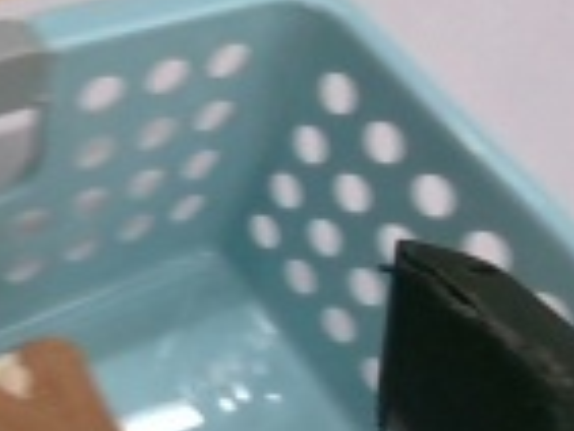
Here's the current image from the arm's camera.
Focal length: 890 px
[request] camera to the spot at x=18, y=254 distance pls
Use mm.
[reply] 190 millimetres
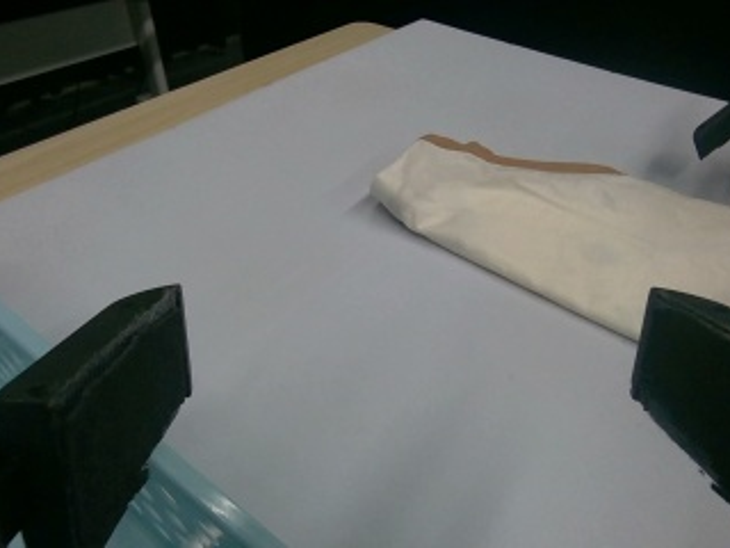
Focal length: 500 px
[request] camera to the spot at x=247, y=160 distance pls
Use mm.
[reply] 384 millimetres
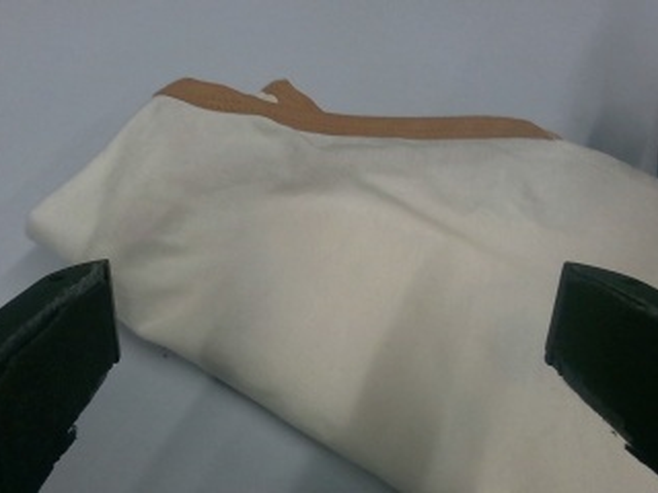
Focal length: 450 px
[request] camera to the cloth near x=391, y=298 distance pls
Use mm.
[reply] 144 millimetres
